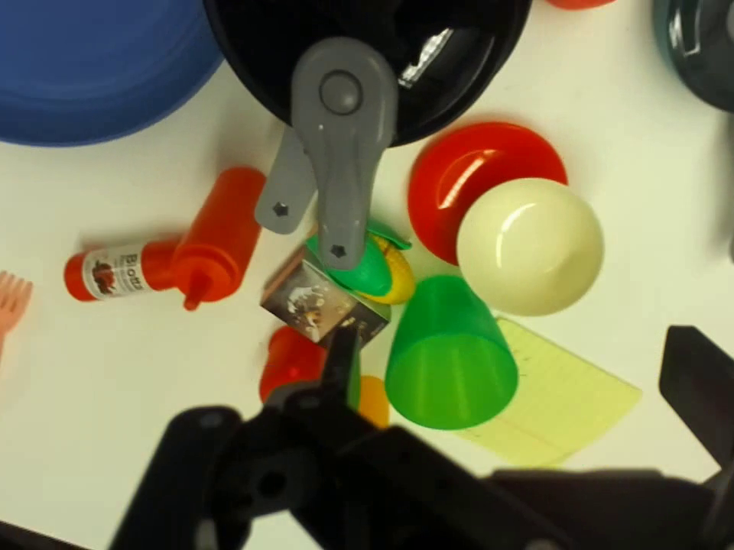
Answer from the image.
In this image, the depth of the cream bowl at x=531, y=246 is roughly 329 mm.
The spot at pixel x=78, y=412 is at a depth of 465 mm.
The distance between the lens and the spot at pixel x=134, y=127 is 297 mm.
Of the spot at pixel x=497, y=100 and the spot at pixel x=226, y=430, the camera is farther from the spot at pixel x=497, y=100.
Comparing the spot at pixel x=418, y=73 with the spot at pixel x=166, y=444, the nearer to the camera is the spot at pixel x=166, y=444.
The estimated distance from the spot at pixel x=277, y=415 to the cream bowl at x=531, y=246 is 248 mm.
A straight line from the spot at pixel x=166, y=444 to the spot at pixel x=78, y=412 would be 419 mm long.
Relative to the camera, the spot at pixel x=277, y=415 sits at a depth of 116 mm.
